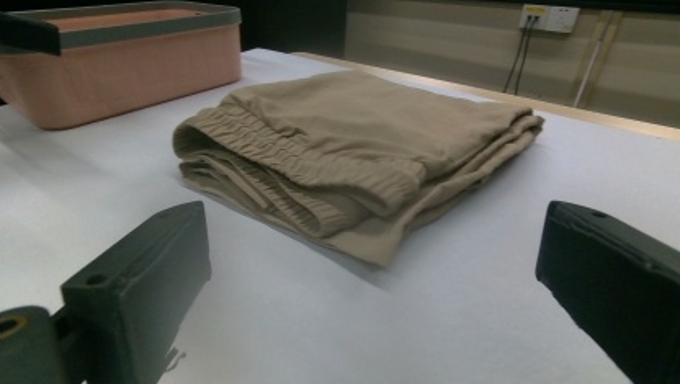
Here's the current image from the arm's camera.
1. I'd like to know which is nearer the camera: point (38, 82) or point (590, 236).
point (590, 236)
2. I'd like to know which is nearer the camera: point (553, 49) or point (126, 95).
point (126, 95)
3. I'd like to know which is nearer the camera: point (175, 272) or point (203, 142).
point (175, 272)
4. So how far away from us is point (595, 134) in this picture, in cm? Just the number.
35.0
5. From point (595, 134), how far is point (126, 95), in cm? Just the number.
48.9
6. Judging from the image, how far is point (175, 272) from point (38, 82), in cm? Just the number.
36.8
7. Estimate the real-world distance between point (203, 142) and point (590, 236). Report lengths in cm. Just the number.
25.6
